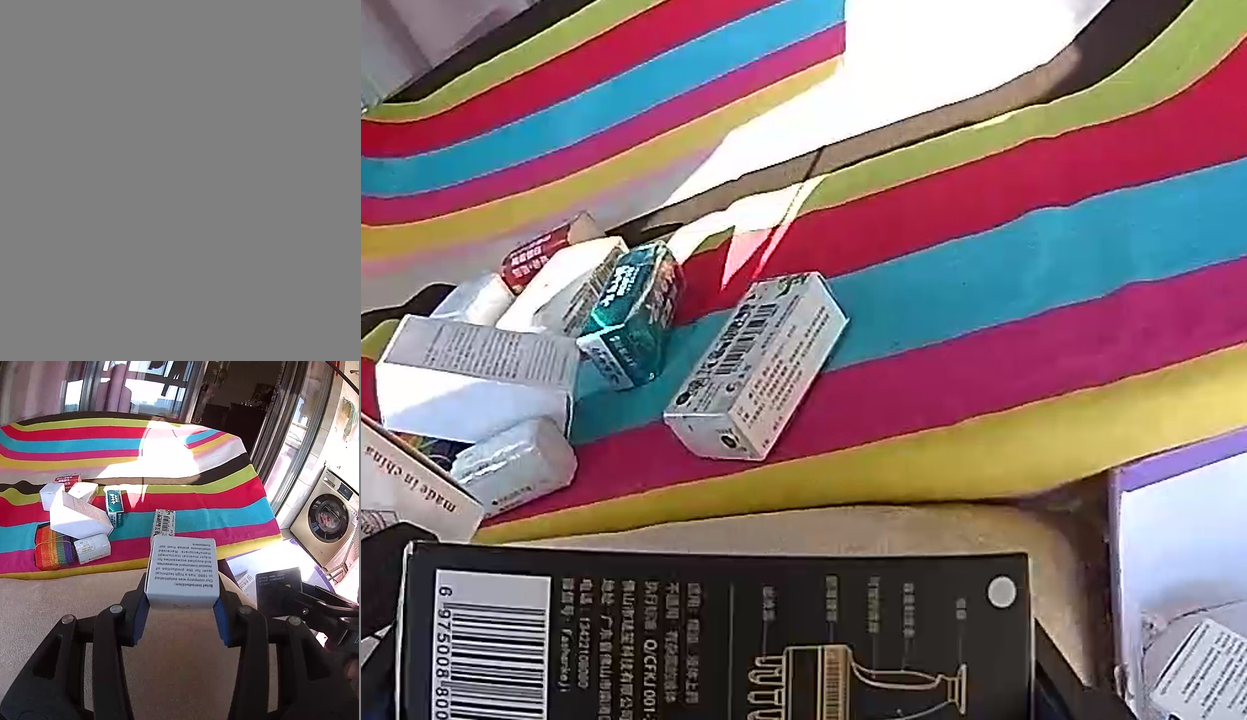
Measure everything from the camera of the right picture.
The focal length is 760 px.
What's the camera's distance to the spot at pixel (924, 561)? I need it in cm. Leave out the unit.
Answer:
9.4
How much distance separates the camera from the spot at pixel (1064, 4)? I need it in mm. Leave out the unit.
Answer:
401
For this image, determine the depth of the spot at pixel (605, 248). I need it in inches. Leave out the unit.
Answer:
15.8
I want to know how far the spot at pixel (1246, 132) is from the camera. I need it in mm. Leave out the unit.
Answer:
278
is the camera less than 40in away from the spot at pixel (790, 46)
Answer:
yes
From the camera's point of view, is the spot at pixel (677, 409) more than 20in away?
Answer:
no
